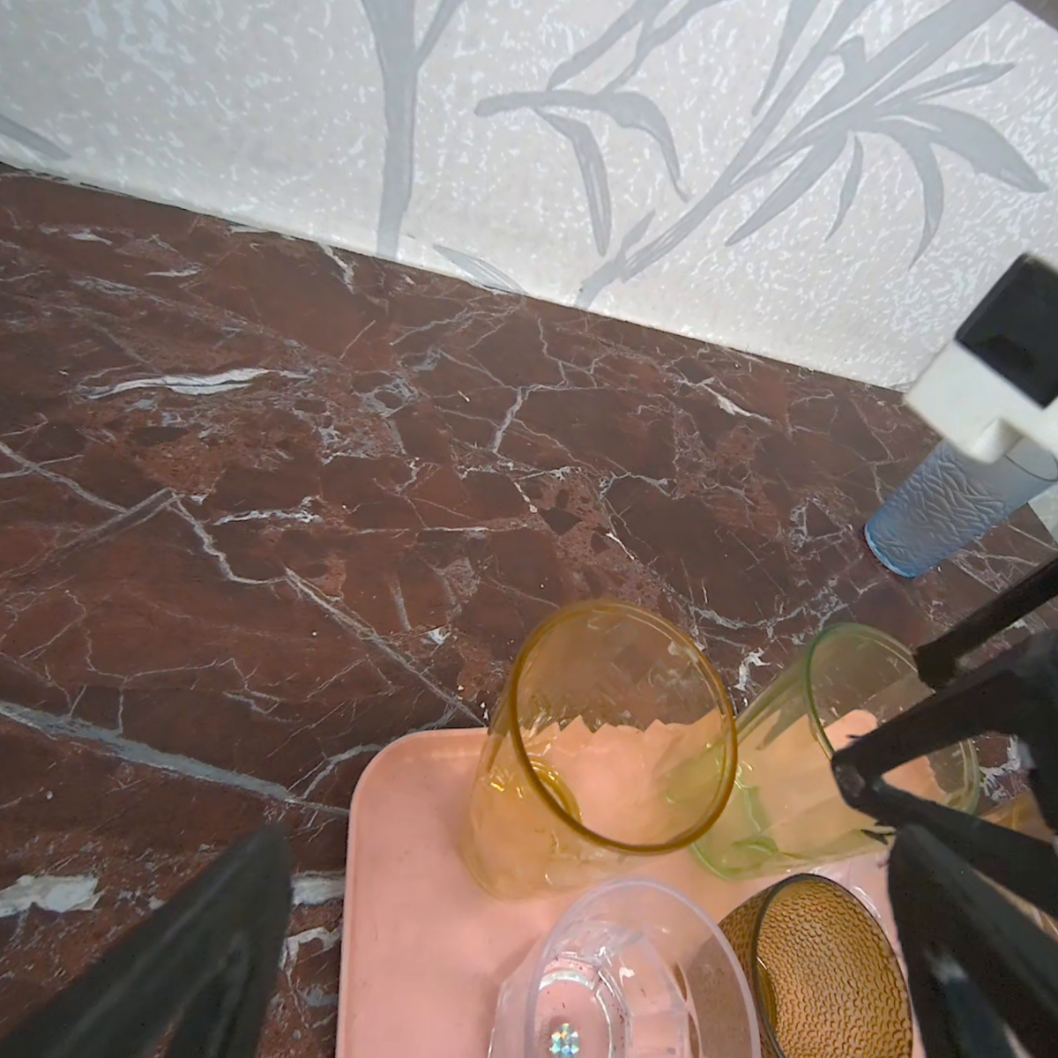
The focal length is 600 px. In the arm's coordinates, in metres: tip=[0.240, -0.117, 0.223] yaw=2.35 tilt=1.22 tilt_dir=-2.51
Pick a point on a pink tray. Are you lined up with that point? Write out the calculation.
Pink tray: pixel (435, 942)
Going straight down, the gripper lands at: (394, 1005)
Error right in the image ≈ 0.013 m
Error up in the image ≈ 0.022 m
Image right, in the arm's axes = (cos(yaw), sin(yaw)) = (cos(2.35), sin(2.35)) = (-0.703, 0.711)
Image up, in the arm's axes = (-sin(yaw), cos(yaw)) = (-0.711, -0.703)
Move = error right × image right + error up × image up = 0.013 × (-0.703, 0.711) + 0.022 × (-0.711, -0.703) = (-0.025, -0.006) m
Target = tip + move = (0.240, -0.117) + (-0.025, -0.006) = (0.215, -0.123) m
Distance to move = √((-0.025)² + (-0.006)²) = 0.026 m
Lined up (within 0.02 m)? 0.026 ≥ 0.02, so no
